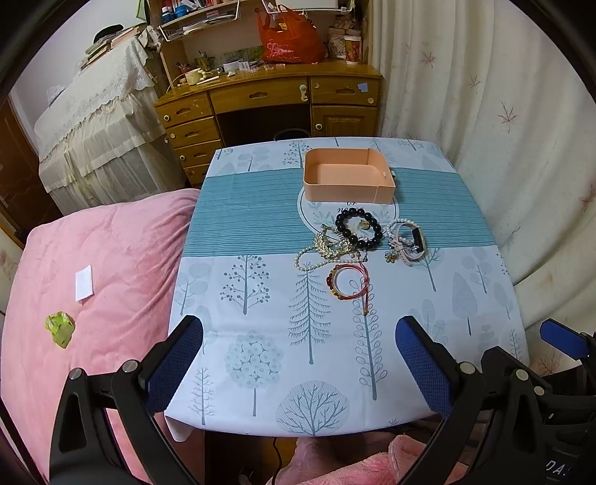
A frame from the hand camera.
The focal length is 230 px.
Q1. Distance of the spot at 425,345 from the lens, in centimetres? Just the number.
A1. 7.9

Q2. In this image, is the spot at 218,250 over 66 cm away from the camera? Write 1 for yes and 0 for no.
A2. 0

Q3. Find the depth of the spot at 336,334. I need it in centimetres. Just the number.
A3. 31.6

Q4. Can you tell if the spot at 317,408 is more than 40 cm away from the camera? Write 1 for yes and 0 for no.
A4. 0

Q5. How far from the camera would you say the spot at 330,329 is, in centimetres? Just the number.
A5. 32.1

Q6. Looking at this photo, would you say the spot at 292,416 is nearer to the camera than the spot at 369,82? Write 1 for yes and 0 for no.
A6. 1

